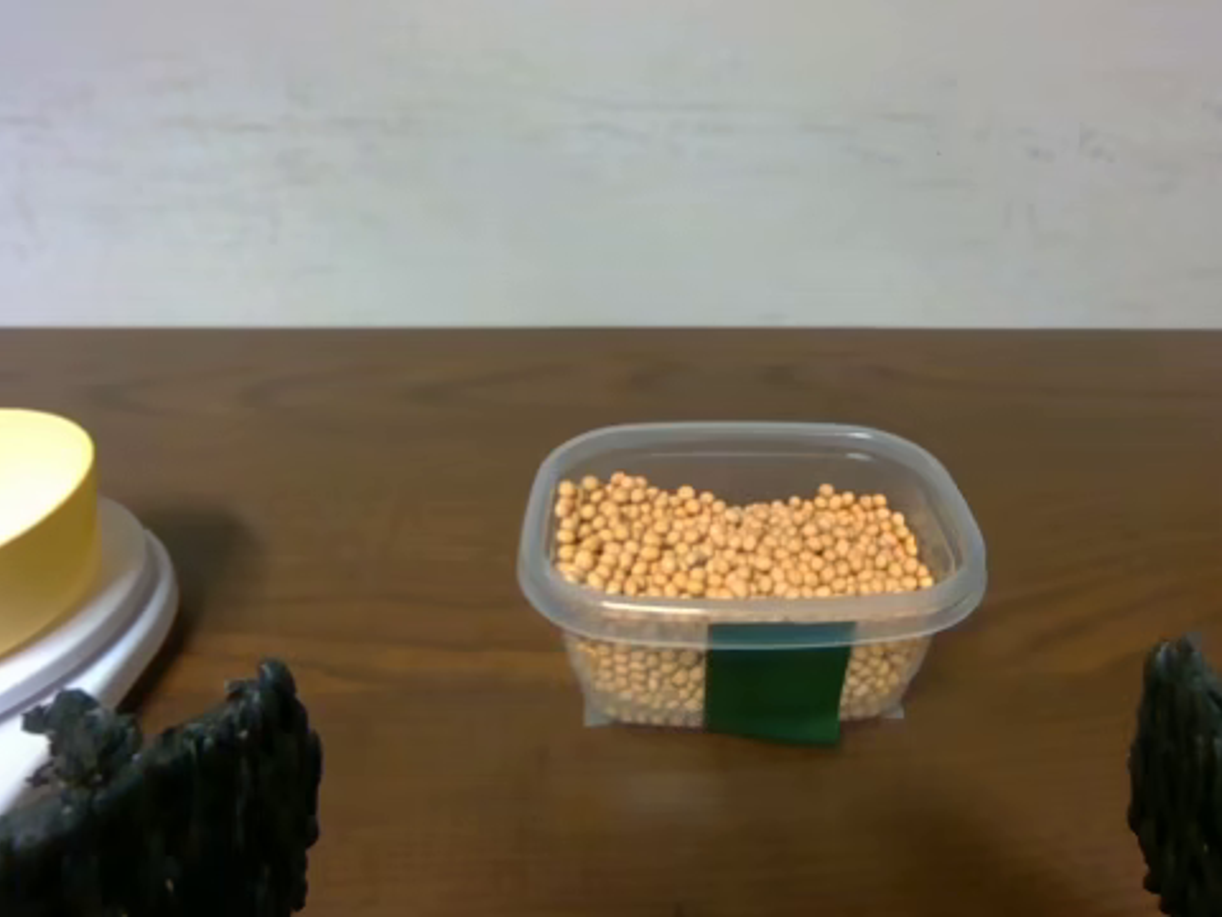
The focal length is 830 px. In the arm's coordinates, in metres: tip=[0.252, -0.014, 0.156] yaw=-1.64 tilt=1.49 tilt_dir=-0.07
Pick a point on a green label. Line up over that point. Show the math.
Green label: pixel (777, 686)
Spot straight below the gripper: below the picture
Offset right in the picture ≈ 0.024 m
Offset up in the picture ≈ 0.136 m
Picture right, in the arm's axes = (cos(yaw), sin(yaw)) = (cos(-1.64), sin(-1.64)) = (-0.069, -0.998)
Picture up, in the arm's axes = (-sin(yaw), cos(yaw)) = (0.998, -0.069)
Move = offset right * picture right + offset up * picture up = 0.024 * (-0.069, -0.998) + 0.136 * (0.998, -0.069) = (0.134, -0.033) m
Target = tip + move = (0.252, -0.014) + (0.134, -0.033) = (0.386, -0.047) m
Length of the move = sqrt(0.134^2 + (-0.033)^2) = 0.138 m
Lined up before moving (within 0.02 m)? 0.138 >= 0.02, so no
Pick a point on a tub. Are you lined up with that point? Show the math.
Tub: pixel (752, 574)
Spot straight below the gripper: below the picture
Offset right in the picture ≈ 0.016 m
Offset up in the picture ≈ 0.172 m
Picture right, in the arm's axes = (cos(yaw), sin(yaw)) = (cos(-1.64), sin(-1.64)) = (-0.069, -0.998)
Picture up, in the arm's axes = (-sin(yaw), cos(yaw)) = (0.998, -0.069)
Move = offset right * picture right + offset up * picture up = 0.016 * (-0.069, -0.998) + 0.172 * (0.998, -0.069) = (0.171, -0.028) m
Target = tip + move = (0.252, -0.014) + (0.171, -0.028) = (0.423, -0.042) m
Length of the move = sqrt(0.171^2 + (-0.028)^2) = 0.173 m
Lined up (within 0.02 m)? 0.173 >= 0.02, so no
